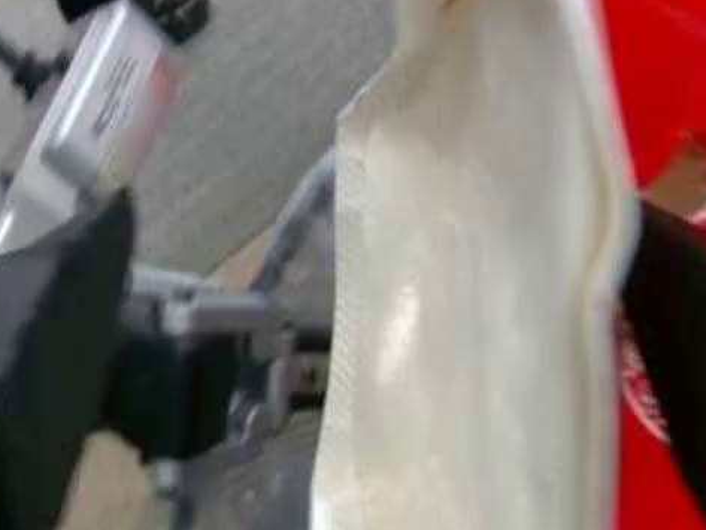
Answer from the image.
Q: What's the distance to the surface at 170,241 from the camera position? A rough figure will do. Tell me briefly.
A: Close to 994 mm.
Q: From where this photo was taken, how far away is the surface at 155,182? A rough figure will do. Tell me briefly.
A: About 1102 mm from the camera.
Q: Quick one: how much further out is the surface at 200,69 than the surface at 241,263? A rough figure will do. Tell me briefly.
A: 318 mm behind.
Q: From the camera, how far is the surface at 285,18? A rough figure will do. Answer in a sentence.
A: It's roughly 1225 mm from the lens.
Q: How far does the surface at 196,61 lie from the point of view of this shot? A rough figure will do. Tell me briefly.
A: Roughly 1267 mm.
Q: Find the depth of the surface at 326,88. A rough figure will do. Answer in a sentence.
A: I'd estimate 1049 mm.
